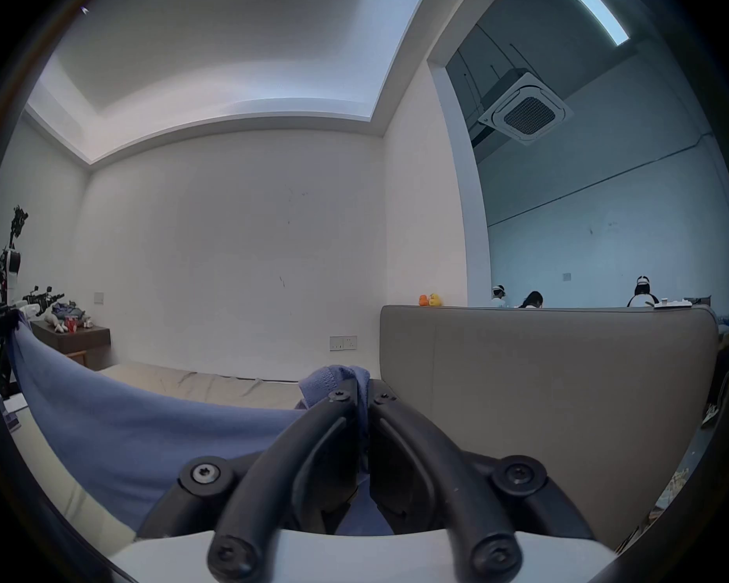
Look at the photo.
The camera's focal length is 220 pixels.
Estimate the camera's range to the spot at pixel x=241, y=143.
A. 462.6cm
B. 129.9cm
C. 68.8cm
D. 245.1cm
B.
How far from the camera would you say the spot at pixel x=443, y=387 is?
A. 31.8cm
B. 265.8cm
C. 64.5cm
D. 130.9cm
C.
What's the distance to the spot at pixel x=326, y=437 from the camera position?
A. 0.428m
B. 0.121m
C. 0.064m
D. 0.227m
C.
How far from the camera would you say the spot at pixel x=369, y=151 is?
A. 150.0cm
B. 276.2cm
A.
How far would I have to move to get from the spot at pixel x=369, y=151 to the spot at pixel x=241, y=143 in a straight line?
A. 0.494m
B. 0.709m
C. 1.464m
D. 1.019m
D.
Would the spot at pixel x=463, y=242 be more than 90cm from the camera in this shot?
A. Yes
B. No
B.
